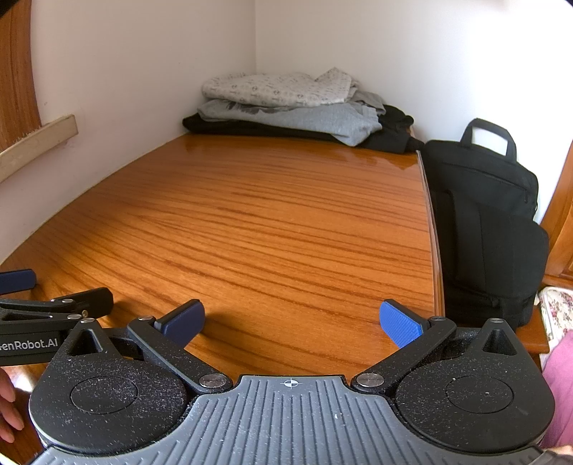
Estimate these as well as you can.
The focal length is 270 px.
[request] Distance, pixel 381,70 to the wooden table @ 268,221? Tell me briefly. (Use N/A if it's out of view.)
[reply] It comes to 54.5 centimetres.
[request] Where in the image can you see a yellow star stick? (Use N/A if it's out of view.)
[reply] N/A
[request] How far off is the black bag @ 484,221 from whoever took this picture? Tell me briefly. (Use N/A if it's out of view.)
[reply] It's 46.4 centimetres away.
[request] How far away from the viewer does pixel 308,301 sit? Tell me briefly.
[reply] About 15.7 centimetres from the camera.
